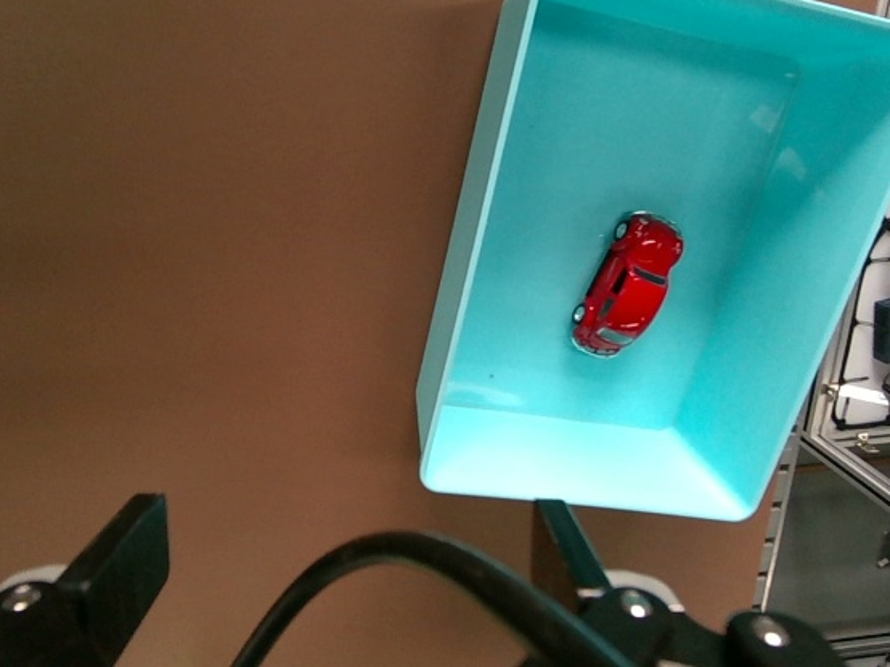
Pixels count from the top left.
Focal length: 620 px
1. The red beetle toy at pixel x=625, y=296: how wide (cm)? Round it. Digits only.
5
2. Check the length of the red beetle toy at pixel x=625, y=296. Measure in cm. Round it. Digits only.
11
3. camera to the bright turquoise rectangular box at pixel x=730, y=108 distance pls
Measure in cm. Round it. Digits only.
44
